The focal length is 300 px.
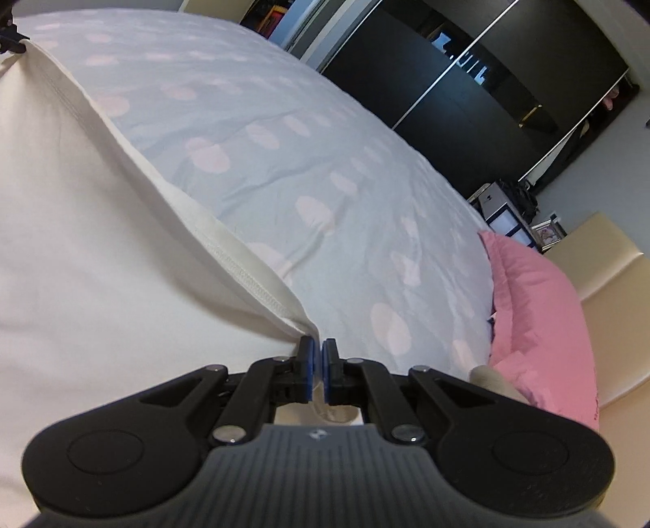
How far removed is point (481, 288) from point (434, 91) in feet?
5.50

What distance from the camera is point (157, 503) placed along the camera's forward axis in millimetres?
34

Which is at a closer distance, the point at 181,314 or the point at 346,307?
the point at 181,314

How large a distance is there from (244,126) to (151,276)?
36.9cm

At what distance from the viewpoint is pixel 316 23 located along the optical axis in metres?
2.56

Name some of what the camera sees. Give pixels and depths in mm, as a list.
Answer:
- garment [102,264]: 203 mm

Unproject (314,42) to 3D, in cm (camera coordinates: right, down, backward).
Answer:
(-4.2, -168.7, -176.8)

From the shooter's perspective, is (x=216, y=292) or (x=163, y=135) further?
(x=163, y=135)

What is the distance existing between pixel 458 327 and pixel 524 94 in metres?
1.99

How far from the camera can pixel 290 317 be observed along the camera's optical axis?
0.16 m

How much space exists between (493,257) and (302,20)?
3.28 meters

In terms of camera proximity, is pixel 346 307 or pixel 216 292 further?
pixel 346 307

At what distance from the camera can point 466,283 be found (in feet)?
2.13

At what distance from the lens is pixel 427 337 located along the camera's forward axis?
1.384 feet

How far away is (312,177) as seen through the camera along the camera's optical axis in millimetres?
492

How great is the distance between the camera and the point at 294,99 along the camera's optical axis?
0.71 m

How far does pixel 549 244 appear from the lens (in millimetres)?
1243

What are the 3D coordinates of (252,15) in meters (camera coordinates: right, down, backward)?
(-0.803, -3.073, -2.597)
